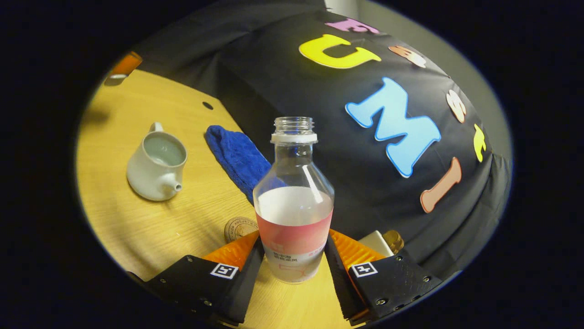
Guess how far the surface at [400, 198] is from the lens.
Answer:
43.4 centimetres
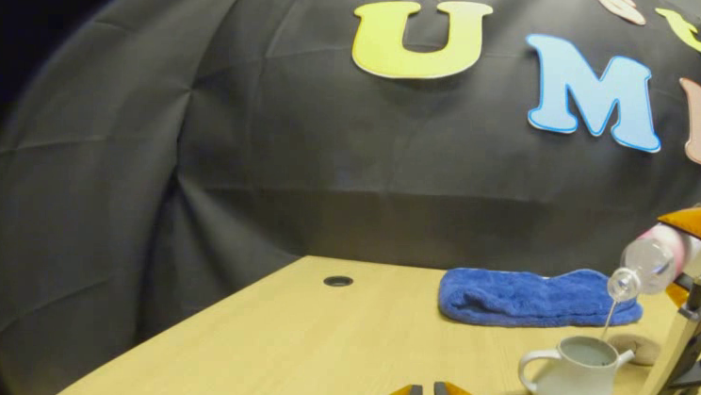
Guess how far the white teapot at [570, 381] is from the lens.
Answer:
15.9 centimetres
